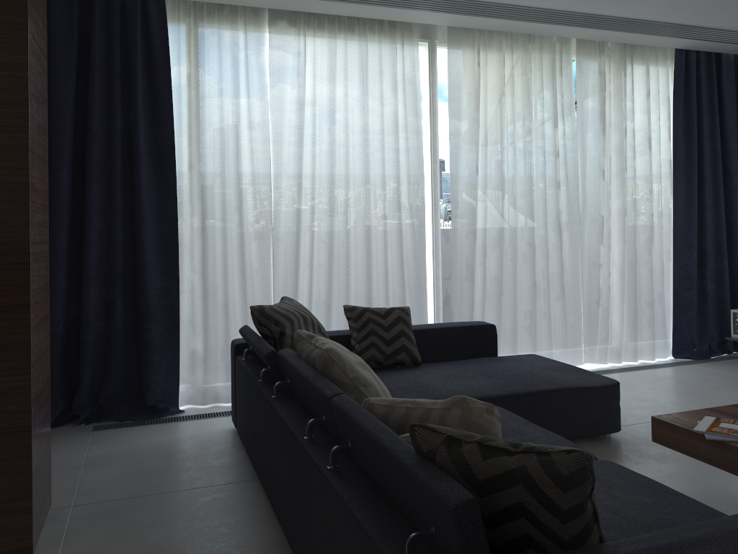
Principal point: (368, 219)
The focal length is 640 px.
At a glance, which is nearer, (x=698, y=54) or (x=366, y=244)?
(x=366, y=244)

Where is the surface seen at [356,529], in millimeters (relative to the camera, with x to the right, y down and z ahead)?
(-29, 709, 1459)

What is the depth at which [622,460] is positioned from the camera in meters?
2.99

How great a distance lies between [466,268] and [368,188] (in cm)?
94

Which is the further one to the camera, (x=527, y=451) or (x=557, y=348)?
(x=557, y=348)

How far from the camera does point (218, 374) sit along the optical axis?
4.10 metres

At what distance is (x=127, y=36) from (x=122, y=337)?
183cm

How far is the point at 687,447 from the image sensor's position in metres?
2.37

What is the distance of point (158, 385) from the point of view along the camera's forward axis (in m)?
3.89

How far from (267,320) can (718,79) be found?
4547mm

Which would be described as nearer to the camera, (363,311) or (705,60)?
(363,311)

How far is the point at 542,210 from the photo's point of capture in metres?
4.85

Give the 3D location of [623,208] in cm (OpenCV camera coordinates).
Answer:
(202, -9, 505)

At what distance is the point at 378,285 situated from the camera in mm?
4476

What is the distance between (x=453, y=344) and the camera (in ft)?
12.8

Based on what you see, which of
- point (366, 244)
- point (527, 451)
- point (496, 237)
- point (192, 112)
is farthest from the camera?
point (496, 237)

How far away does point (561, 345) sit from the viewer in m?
4.87

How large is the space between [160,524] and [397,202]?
2617 mm

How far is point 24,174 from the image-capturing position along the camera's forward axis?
221 cm

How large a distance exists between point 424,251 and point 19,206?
2.87 metres

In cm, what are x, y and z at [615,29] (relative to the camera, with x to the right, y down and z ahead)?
(182, -140, 470)

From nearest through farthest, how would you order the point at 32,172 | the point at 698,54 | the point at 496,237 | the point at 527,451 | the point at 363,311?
the point at 527,451 < the point at 32,172 < the point at 363,311 < the point at 496,237 < the point at 698,54

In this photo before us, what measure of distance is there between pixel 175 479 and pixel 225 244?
159cm
